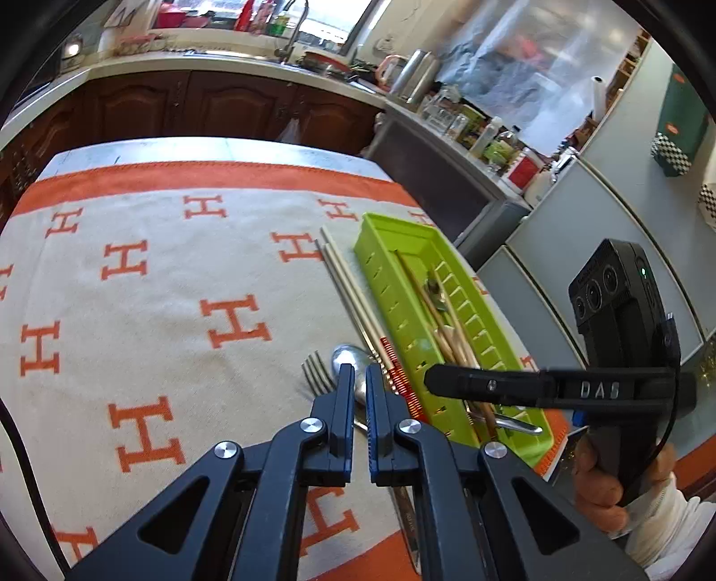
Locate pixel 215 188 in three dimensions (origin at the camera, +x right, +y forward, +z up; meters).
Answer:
(-0.167, 0.276, 0.136)

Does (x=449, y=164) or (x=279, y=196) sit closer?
(x=279, y=196)

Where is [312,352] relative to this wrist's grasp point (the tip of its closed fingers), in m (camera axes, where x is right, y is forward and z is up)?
(-0.034, 0.079, -0.004)

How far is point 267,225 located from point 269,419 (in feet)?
0.65

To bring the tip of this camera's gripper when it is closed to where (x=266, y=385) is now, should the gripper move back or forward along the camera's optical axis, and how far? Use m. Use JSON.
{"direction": "forward", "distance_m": 0.046}

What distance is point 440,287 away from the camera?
1.036ft

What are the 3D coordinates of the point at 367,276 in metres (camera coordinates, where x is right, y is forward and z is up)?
(0.012, 0.287, 0.027)

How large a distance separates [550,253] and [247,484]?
731 millimetres

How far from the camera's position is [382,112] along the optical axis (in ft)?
2.92

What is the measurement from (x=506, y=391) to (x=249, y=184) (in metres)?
0.34

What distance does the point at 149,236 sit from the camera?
0.649 feet

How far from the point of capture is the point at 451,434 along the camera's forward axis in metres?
0.18

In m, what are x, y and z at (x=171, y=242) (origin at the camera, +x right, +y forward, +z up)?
(-0.169, 0.206, 0.055)

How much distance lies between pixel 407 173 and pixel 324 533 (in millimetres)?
962

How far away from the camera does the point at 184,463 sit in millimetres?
119

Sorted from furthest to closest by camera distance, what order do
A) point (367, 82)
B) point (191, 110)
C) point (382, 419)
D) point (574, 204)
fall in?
point (367, 82)
point (191, 110)
point (574, 204)
point (382, 419)

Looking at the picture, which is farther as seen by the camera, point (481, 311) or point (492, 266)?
point (492, 266)

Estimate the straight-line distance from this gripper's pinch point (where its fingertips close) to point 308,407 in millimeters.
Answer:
70

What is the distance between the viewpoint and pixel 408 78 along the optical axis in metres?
0.84

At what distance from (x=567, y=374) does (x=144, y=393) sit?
0.750 feet

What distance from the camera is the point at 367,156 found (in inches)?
39.10

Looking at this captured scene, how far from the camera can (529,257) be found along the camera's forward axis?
602mm

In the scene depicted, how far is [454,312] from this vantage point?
31.2 centimetres

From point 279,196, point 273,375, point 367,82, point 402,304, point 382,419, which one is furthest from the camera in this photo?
point 367,82

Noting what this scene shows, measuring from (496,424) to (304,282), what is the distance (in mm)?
210

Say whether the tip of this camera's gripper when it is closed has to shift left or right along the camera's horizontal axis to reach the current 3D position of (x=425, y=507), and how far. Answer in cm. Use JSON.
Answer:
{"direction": "right", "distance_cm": 1.7}

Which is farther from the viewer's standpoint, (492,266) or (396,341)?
(492,266)
